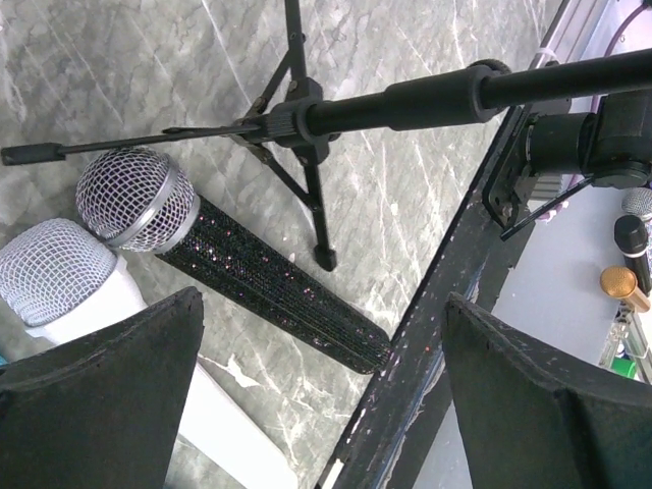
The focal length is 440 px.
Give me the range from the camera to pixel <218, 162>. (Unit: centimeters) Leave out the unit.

26.7

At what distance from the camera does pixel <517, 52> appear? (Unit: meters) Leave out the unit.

0.452

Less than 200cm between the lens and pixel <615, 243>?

yep

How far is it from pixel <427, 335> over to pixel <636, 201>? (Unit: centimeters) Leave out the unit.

49.1

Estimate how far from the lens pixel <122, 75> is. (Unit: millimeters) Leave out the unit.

228

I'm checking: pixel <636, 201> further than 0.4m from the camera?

yep

